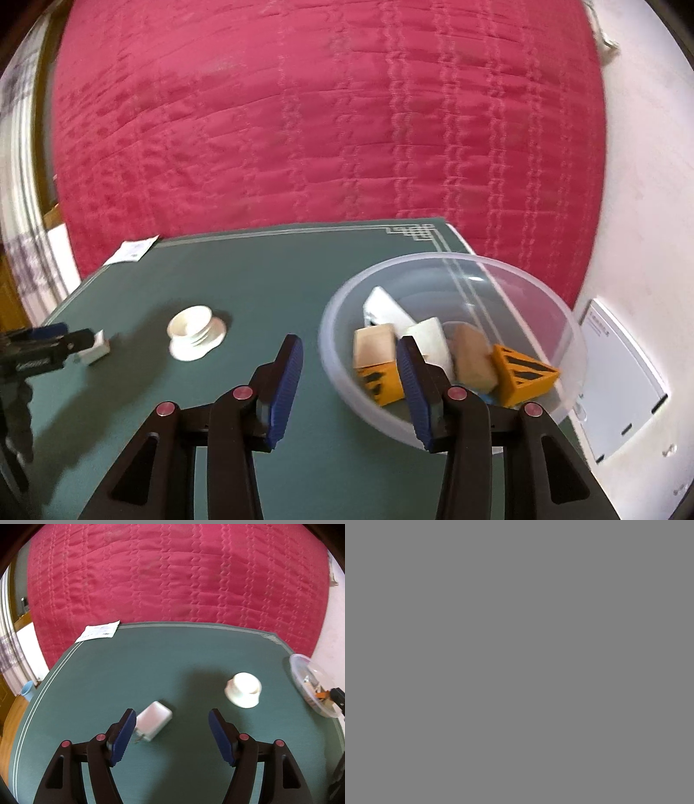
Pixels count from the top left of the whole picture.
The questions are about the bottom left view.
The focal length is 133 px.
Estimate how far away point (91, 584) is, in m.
0.325
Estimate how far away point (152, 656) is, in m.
0.276
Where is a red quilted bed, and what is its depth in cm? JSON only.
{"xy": [173, 577], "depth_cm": 34.7}
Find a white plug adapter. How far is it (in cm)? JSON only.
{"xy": [154, 720], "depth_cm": 14.5}
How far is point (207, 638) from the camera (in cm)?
34.4
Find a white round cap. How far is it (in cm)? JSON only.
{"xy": [244, 691], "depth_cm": 17.7}
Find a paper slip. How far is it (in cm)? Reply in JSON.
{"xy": [99, 630], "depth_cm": 37.6}
